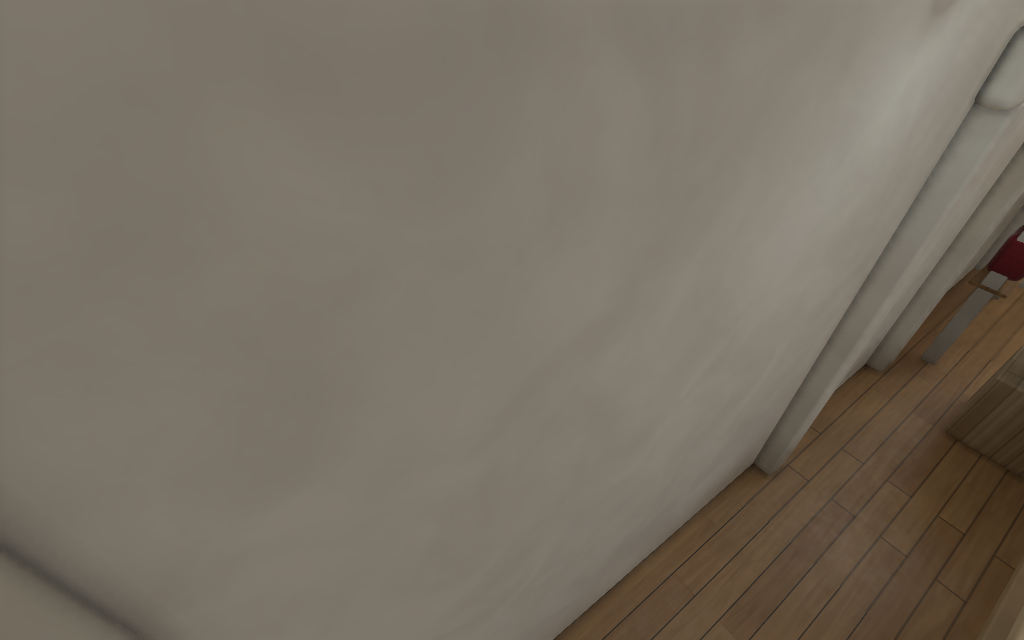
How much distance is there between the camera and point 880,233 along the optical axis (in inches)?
72.68

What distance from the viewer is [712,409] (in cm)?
178.3

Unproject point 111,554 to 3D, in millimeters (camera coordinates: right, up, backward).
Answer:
(-456, -267, -554)

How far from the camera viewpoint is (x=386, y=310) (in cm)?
60.1

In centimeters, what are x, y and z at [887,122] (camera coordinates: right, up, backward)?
(97.3, 51.2, -126.3)

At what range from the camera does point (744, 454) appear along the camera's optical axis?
8.936 feet

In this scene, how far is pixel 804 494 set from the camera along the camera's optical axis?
2.93m

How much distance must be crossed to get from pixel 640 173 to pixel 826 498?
302.7 cm

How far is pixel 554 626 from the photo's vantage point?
2.20m

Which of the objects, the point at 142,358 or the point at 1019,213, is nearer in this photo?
the point at 142,358

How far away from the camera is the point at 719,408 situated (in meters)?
1.83

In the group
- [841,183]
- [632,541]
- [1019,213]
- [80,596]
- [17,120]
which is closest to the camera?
[17,120]

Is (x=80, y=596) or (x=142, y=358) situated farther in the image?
(x=80, y=596)

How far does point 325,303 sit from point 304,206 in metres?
0.12

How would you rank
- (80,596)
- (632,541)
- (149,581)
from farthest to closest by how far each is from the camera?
(632,541)
(149,581)
(80,596)

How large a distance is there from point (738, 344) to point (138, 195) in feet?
5.07

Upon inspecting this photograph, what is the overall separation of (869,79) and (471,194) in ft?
3.36

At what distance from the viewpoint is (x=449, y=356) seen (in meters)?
0.72

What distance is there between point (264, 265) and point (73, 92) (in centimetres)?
18.6

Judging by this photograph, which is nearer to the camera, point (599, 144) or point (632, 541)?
point (599, 144)

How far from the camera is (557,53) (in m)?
0.55

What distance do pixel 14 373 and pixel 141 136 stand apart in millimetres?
226

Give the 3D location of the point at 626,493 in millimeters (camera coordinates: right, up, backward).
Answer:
(401, -608, -1708)
